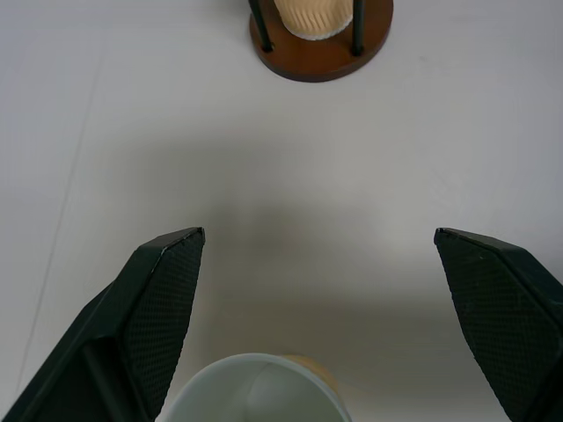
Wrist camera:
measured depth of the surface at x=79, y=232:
24.8 cm.
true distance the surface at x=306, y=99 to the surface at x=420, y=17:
9.6 cm.
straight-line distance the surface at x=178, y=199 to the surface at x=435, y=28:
20.6 cm.
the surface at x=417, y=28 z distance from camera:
22.9 cm.
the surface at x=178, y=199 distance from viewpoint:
23.6 cm.
